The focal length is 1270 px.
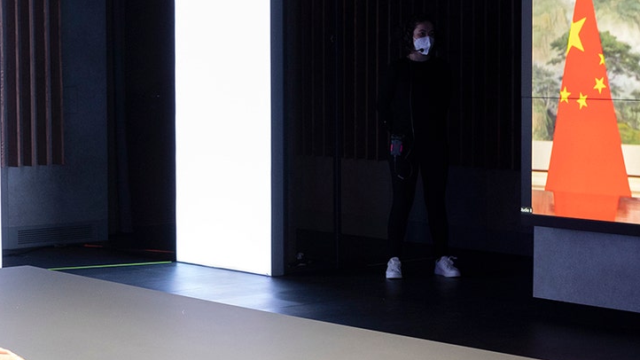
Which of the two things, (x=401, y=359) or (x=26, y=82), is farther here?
(x=26, y=82)

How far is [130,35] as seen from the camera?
937 cm

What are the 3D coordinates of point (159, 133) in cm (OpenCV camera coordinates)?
(-118, -34, 928)

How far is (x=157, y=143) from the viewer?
367 inches

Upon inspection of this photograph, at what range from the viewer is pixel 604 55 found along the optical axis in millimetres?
6571

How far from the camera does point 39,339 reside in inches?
121

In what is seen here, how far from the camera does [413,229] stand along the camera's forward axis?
974 centimetres

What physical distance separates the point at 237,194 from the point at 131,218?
160cm

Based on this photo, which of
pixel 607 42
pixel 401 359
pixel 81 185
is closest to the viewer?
pixel 401 359

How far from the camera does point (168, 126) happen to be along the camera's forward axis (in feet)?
30.2

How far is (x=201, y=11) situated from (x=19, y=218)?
6.88 feet

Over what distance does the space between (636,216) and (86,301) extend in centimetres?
370

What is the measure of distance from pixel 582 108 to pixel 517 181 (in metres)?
2.49

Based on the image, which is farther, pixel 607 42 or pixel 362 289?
pixel 362 289

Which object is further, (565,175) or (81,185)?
(81,185)

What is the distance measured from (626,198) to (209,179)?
117 inches

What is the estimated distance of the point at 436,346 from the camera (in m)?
3.07

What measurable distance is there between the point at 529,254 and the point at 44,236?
3.53 m

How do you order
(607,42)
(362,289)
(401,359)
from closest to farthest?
(401,359)
(607,42)
(362,289)

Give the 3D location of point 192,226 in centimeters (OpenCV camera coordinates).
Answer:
(-87, 32, 865)

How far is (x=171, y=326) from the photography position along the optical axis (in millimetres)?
3255

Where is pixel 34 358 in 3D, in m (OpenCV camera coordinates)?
(-0.65, 0.41, 2.86)

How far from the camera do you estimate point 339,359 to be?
289cm
